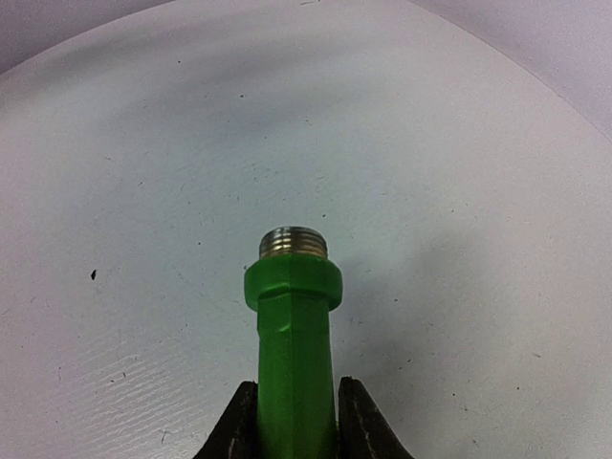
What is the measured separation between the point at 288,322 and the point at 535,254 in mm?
188

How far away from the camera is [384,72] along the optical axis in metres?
0.288

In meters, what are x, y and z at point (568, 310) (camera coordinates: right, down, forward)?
(0.172, 0.051, 0.158)

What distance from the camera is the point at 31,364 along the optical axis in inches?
5.14

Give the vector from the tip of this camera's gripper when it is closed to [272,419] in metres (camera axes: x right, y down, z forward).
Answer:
(-0.008, -0.008, -0.027)

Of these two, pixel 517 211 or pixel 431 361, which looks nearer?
pixel 431 361

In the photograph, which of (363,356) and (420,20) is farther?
(420,20)

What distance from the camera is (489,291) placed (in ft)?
0.544

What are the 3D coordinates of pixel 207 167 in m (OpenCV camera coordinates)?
(-0.061, -0.041, 0.209)

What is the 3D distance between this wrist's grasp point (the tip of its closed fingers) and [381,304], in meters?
0.079

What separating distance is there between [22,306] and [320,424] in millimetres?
192

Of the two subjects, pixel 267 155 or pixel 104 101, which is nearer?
pixel 267 155

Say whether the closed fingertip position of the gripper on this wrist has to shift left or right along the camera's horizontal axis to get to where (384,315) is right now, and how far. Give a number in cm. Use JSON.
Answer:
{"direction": "right", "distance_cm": 4.1}

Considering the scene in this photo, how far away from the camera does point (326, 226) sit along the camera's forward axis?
18.6cm

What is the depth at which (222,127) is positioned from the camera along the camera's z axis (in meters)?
0.232

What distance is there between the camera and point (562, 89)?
33.5 cm

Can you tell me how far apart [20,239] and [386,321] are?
0.242m

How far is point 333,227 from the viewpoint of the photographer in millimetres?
187

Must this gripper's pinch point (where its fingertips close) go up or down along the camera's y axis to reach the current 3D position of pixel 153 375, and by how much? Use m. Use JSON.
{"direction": "down", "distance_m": 0.018}

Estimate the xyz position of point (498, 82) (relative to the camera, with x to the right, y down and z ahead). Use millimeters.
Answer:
(228, -168, 303)

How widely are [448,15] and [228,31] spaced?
0.376 meters

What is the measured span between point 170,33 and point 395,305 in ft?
1.278

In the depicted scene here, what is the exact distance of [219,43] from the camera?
1.032ft

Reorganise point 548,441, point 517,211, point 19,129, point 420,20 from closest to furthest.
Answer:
point 548,441 → point 517,211 → point 19,129 → point 420,20

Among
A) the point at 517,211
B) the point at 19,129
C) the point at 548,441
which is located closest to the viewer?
the point at 548,441

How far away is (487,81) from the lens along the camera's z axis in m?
0.300

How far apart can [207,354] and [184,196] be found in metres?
0.099
